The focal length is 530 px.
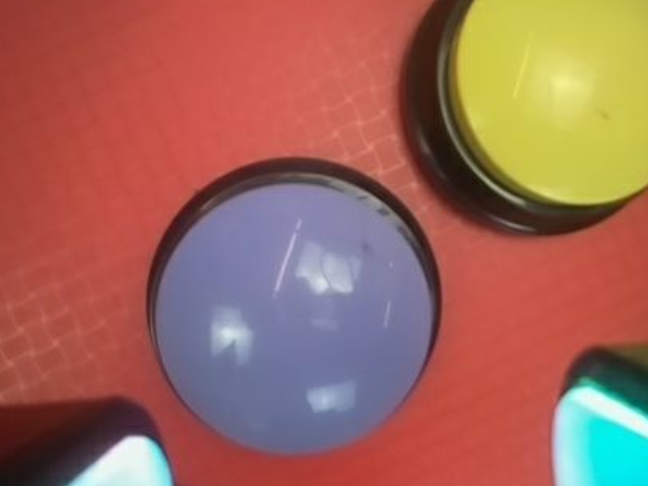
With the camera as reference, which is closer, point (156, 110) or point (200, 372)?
point (200, 372)

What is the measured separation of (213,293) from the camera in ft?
0.424

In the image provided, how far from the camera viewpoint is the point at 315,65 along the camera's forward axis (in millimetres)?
161

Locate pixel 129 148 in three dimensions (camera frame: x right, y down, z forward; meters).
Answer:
(-0.058, -0.028, 0.160)

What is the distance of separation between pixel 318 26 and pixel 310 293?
8.5 centimetres

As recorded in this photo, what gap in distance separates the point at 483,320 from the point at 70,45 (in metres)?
0.154

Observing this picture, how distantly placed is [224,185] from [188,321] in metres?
0.038

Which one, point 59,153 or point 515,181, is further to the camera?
point 59,153

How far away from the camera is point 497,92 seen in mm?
128

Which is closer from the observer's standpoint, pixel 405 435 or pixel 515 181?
pixel 515 181

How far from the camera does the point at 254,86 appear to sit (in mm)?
161

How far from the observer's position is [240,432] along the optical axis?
5.21 inches

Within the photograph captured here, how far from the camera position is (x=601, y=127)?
127 mm

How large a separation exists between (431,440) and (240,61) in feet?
0.444

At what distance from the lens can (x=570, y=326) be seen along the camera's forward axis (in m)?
0.170

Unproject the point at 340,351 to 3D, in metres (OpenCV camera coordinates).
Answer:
(0.004, 0.027, 0.130)

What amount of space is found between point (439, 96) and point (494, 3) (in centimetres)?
2.7

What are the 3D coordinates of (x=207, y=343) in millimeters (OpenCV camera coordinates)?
(-28, 25, 130)

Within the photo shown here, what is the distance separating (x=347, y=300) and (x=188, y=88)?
8.3 centimetres

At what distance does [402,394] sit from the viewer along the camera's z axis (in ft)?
0.440

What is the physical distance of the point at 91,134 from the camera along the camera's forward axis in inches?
6.29
